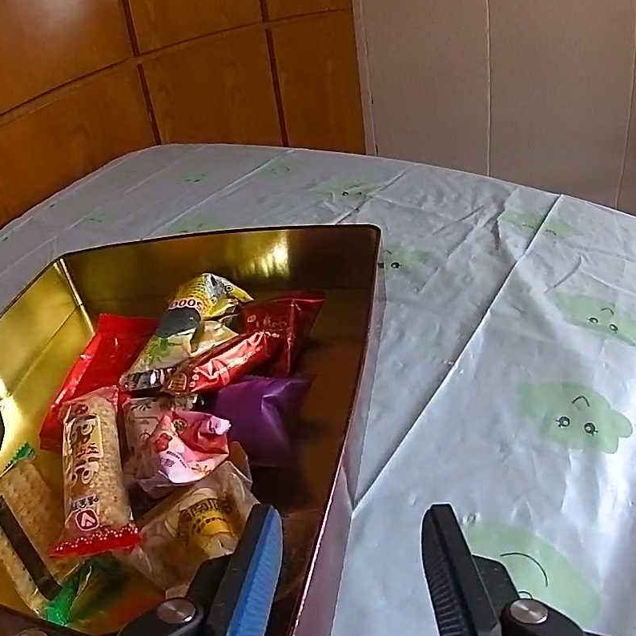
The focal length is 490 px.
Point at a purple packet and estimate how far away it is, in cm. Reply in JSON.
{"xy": [261, 406], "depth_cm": 22.9}
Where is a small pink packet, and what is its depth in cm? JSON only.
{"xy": [185, 446], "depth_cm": 20.0}
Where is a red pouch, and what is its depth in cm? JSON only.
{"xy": [287, 315], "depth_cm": 29.6}
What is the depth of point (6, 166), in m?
0.65
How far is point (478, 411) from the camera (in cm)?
25.9
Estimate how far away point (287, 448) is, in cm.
22.6
